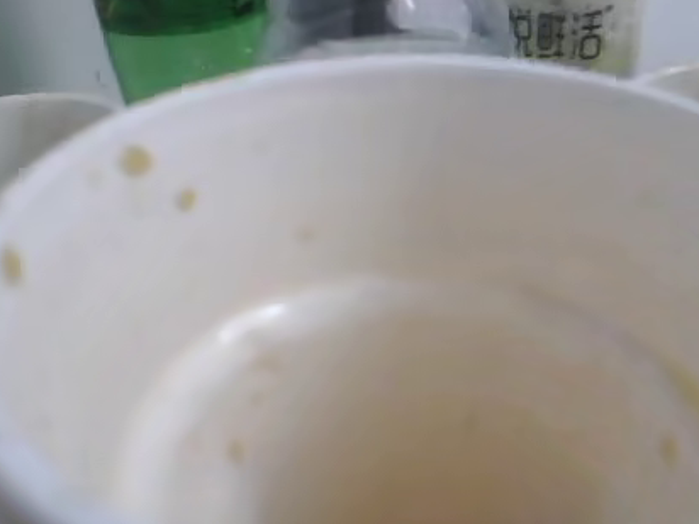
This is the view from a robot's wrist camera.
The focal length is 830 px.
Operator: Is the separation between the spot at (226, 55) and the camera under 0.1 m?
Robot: no
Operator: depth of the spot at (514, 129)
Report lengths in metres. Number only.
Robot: 0.089
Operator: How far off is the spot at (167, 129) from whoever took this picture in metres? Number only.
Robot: 0.081
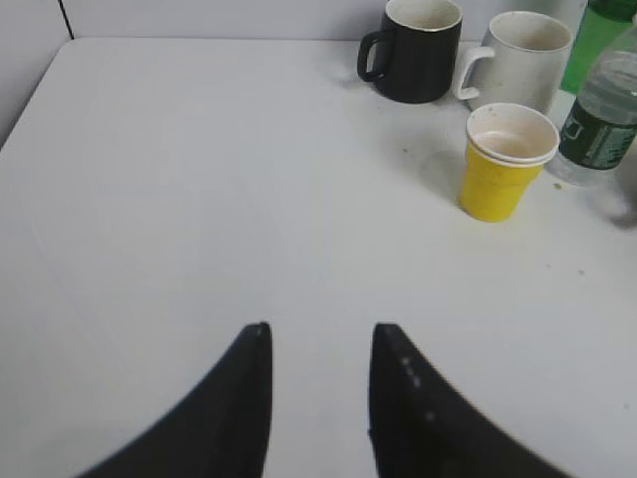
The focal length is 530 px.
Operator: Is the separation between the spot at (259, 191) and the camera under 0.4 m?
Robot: no
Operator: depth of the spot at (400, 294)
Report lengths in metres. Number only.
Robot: 0.422
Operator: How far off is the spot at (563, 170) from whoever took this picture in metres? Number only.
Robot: 0.511
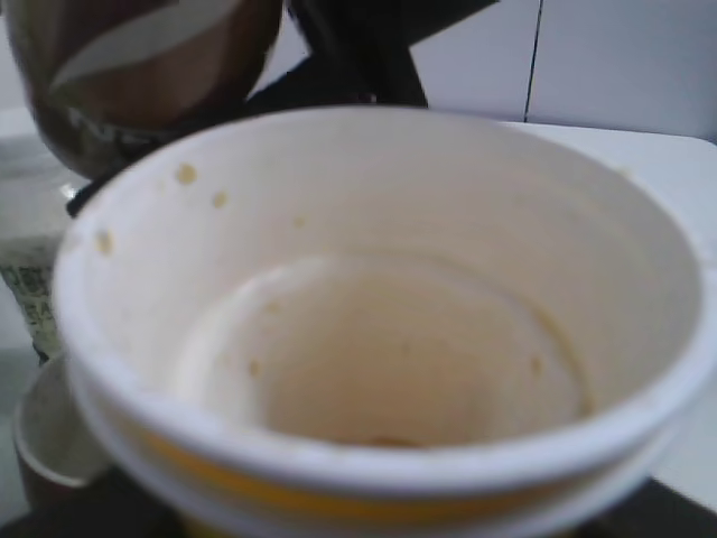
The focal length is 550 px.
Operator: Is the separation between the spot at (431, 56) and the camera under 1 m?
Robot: yes
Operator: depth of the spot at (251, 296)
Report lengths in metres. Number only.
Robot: 0.092
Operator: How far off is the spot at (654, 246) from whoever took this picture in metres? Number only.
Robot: 0.070
